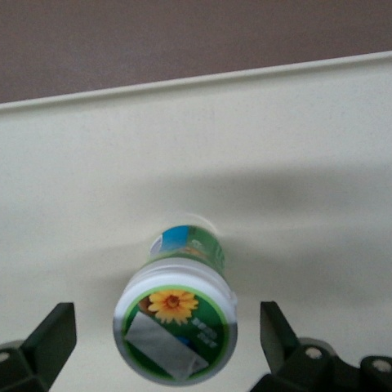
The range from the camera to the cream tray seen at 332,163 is twenty centimetres.
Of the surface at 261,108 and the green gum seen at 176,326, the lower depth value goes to the green gum seen at 176,326.
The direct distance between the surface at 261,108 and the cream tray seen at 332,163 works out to six centimetres.
